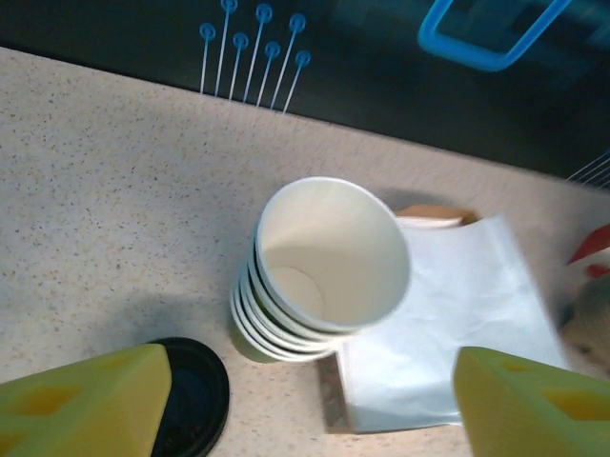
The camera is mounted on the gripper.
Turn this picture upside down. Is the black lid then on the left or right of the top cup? right
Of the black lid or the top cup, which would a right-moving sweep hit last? the top cup
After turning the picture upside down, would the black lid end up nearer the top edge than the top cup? yes
